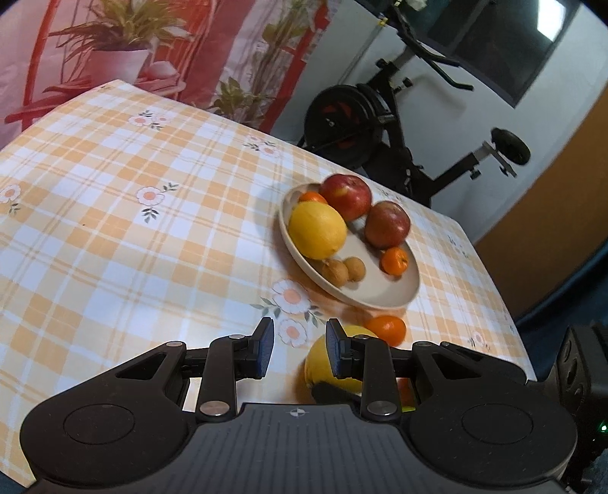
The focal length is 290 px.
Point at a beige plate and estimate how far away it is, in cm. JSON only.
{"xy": [383, 292], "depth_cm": 32.1}
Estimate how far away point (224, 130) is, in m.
0.419
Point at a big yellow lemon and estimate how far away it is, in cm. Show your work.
Position in the image: (315, 228)
Opposite edges: (288, 224), (345, 238)
Span in the image = √((345 - 288)² + (238 - 224)²) = 59 px
Real span ≈ 5.8 cm
Distance from the camera = focal length · real span / span in the image = 290 · 5.8 / 59 = 28.5 cm
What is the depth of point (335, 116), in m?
1.331
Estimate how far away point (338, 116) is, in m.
1.317
